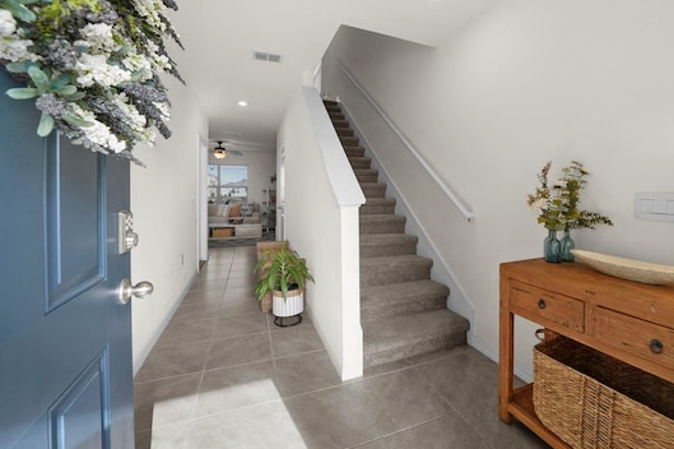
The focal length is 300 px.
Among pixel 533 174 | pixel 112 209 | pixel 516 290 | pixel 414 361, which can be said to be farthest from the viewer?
pixel 414 361

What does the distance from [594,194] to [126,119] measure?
75.7 inches

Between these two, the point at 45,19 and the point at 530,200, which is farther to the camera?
the point at 530,200

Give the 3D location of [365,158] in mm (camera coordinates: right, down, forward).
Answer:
(417, -932, 4190)

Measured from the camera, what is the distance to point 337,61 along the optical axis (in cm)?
543

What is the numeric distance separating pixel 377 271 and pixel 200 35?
2385mm

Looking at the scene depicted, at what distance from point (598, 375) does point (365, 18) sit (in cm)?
254

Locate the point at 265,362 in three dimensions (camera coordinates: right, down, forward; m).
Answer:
(-0.48, 0.96, 2.25)

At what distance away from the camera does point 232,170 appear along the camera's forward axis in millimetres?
10064

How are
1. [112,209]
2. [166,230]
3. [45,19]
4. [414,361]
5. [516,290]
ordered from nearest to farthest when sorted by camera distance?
[45,19]
[112,209]
[516,290]
[414,361]
[166,230]

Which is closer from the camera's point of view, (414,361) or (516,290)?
(516,290)

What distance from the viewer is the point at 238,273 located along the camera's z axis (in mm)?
4727

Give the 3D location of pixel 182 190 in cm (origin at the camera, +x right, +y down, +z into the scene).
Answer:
(-171, -40, 359)

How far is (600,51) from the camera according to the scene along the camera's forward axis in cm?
135

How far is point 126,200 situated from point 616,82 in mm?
2124

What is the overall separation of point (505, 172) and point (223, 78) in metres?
3.02

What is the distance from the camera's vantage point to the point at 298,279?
8.83 feet

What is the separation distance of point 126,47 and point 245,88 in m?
3.40

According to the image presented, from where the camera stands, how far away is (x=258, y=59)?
2.83 meters

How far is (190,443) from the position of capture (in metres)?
1.59

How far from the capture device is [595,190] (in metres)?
1.44

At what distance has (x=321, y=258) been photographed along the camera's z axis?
2.46 m

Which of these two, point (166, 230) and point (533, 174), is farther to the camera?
point (166, 230)
